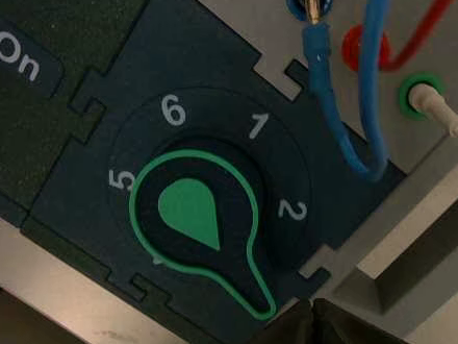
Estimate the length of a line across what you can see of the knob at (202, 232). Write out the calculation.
Actual size ≈ 4.0 cm
Edge pixels: (138, 241), (259, 226)
Apparent size = √((259 - 138)² + (241 - 226)²) = 122 px
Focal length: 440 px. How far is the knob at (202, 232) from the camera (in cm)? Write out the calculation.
Depth = focal length × actual size / apparent size = 440 × 4.0 / 122 = 14.4 cm
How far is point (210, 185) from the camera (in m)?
0.14
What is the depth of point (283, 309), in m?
0.18
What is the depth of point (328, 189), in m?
0.16
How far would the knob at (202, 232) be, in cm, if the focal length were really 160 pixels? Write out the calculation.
Depth = focal length × actual size / apparent size = 160 × 4.0 / 122 = 5.2 cm
